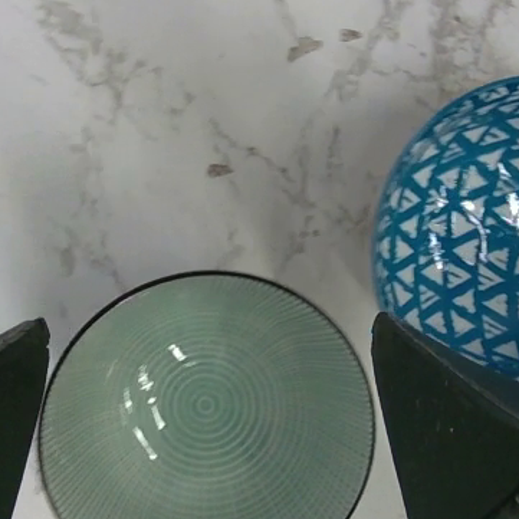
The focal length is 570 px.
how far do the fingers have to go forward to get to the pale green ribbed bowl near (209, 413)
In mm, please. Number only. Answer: 18
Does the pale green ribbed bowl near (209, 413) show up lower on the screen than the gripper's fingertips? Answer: yes
